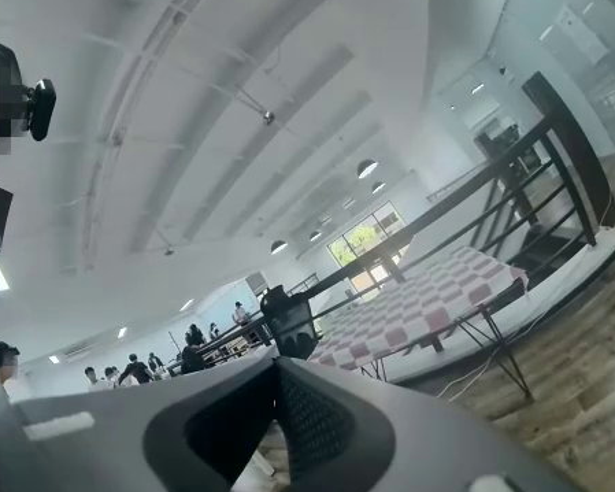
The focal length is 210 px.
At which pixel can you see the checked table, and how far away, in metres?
(443,288), 0.911 metres

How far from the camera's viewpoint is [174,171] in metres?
3.182

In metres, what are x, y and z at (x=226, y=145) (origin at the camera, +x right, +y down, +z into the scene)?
(-1.536, -2.000, 3.683)

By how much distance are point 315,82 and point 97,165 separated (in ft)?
12.880

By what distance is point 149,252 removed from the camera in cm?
442.2

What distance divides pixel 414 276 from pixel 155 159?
12.696 feet

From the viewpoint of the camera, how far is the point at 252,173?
189.26 inches

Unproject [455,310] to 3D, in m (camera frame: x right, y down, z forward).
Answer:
(0.597, 0.244, 0.731)

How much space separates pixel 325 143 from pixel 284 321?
501.9 centimetres

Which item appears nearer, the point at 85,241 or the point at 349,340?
the point at 349,340

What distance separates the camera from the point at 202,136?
284.7 centimetres

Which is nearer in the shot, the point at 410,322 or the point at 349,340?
the point at 410,322

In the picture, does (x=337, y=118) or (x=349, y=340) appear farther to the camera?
(x=337, y=118)

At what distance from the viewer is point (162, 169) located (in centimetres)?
304.4

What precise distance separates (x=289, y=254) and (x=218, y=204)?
123.63 inches

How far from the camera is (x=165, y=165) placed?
9.883 feet

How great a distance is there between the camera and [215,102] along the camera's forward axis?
8.562ft

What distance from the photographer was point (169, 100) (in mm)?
2139
